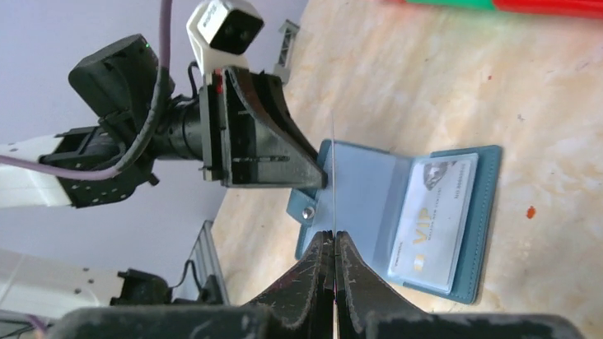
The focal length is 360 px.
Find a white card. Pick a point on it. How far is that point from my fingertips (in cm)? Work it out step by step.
Where the fingertips would meet: pixel (334, 239), depth ≈ 14.9 cm
White card: pixel (441, 178), depth ≈ 26.0 cm
Ahead = object depth − fingertip depth = 26.0 − 14.9 = 11.1 cm
Right of the fingertips ≈ 7.6 cm
Down from the fingertips ≈ -2.9 cm
Total distance = √(ahead² + right² + down²) = √(11.1² + 7.6² + (-2.9)²) = 13.8 cm
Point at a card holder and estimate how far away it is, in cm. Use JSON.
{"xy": [373, 171], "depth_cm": 28.0}
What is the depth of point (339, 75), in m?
0.473
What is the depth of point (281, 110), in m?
0.314
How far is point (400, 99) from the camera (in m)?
0.341
